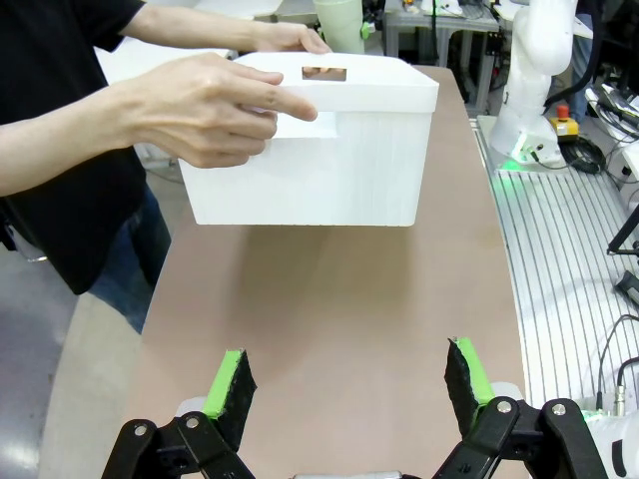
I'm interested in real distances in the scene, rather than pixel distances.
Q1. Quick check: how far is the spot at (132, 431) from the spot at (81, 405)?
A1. About 177.4 cm, straight-line.

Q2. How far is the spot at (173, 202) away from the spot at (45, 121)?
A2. roughly 184.2 cm

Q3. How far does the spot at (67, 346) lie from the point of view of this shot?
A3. 150.6 cm, roughly.

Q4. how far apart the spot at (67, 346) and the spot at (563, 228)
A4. Just about 213.0 cm.

